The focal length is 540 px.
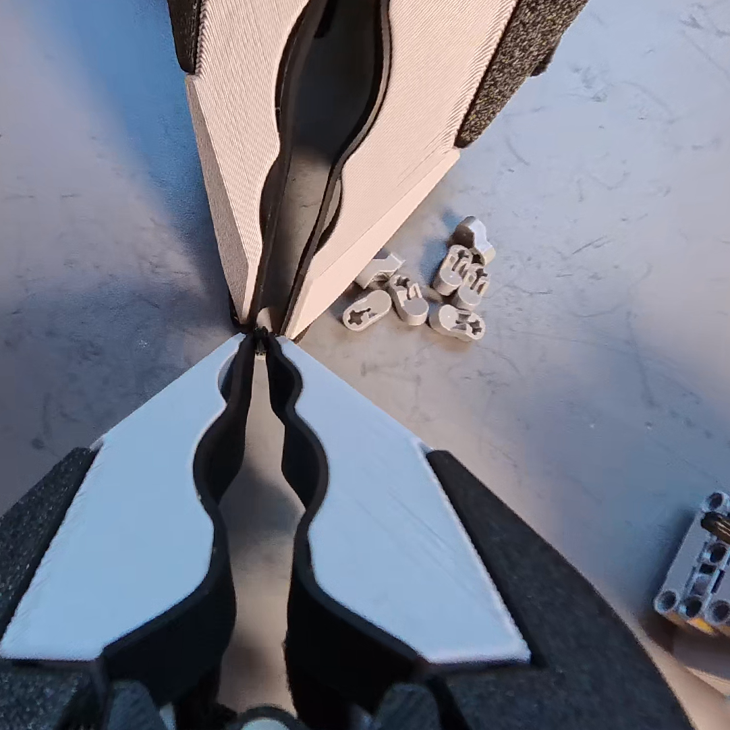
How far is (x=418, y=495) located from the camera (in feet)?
0.29

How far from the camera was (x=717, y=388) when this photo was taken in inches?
7.63

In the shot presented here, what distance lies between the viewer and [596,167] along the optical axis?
20.7cm

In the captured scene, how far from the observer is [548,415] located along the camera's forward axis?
177mm

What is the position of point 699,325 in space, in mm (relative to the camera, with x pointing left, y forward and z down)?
(-103, 199, -11)

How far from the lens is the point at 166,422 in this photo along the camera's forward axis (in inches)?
3.84

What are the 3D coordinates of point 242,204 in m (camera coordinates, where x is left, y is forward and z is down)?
(0.032, 0.134, -0.039)

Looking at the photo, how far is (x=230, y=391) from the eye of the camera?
0.11 m

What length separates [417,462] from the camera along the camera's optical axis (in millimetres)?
96

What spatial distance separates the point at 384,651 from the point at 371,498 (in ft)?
0.09

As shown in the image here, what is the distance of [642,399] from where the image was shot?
0.19 metres

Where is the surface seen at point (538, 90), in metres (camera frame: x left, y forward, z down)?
(-0.056, 0.210, -0.093)

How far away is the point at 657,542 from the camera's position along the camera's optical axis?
0.17 metres
